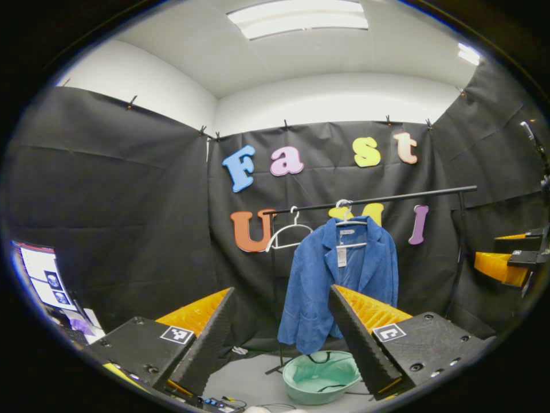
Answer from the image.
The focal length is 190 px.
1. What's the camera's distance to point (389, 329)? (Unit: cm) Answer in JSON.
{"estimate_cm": 6.1}
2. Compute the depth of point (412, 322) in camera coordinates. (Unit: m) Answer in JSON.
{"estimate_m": 0.059}
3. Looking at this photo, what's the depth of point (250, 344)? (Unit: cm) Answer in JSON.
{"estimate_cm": 97.2}
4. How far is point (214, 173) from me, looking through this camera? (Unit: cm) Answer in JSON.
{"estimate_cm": 124.8}
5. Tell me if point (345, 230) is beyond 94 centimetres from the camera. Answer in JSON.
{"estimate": false}
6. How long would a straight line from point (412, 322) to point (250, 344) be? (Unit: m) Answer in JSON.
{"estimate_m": 1.434}
